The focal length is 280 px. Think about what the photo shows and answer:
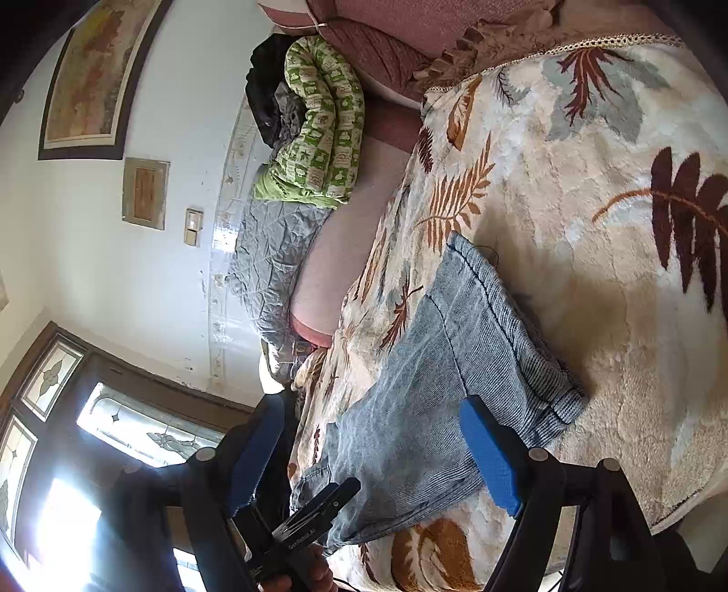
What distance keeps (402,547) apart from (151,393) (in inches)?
70.12

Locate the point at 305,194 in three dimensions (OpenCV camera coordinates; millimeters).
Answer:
(-147, -295, 596)

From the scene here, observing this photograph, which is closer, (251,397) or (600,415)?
(600,415)

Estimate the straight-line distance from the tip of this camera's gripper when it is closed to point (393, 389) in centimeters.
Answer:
14.8

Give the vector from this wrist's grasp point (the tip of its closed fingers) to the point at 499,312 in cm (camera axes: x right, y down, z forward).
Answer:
(7.3, -4.1, 1.7)

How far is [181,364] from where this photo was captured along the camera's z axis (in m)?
1.462

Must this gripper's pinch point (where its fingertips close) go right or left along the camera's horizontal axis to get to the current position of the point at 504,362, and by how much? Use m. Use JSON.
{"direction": "right", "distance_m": 0.070}

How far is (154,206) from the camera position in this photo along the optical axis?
87.6 centimetres

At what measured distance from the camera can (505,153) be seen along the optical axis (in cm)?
20.0

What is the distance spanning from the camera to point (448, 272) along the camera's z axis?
220 millimetres

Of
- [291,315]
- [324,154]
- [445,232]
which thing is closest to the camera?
[445,232]

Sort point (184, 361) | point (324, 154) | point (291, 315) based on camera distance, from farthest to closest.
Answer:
point (184, 361) → point (291, 315) → point (324, 154)

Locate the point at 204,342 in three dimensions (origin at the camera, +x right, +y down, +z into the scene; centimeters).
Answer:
(-91.0, 11.6, 136.2)

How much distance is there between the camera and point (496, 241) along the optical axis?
0.193 meters

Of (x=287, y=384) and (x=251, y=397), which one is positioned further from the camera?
(x=251, y=397)

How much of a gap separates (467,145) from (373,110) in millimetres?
422

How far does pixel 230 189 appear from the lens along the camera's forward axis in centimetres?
88.9

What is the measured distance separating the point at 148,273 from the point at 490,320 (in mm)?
1518

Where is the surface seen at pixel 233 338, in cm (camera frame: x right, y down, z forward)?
(-70.9, 8.8, 134.2)

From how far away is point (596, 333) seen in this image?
9.4 centimetres

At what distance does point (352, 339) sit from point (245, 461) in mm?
405

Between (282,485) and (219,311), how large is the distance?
873 millimetres

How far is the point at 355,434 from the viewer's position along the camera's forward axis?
0.335m

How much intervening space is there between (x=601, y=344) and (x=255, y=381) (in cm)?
169.3

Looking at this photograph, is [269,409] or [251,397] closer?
[269,409]

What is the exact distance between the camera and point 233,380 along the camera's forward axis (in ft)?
5.082

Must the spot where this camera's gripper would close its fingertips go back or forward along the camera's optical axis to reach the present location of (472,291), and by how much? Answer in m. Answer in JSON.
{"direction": "forward", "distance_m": 0.052}
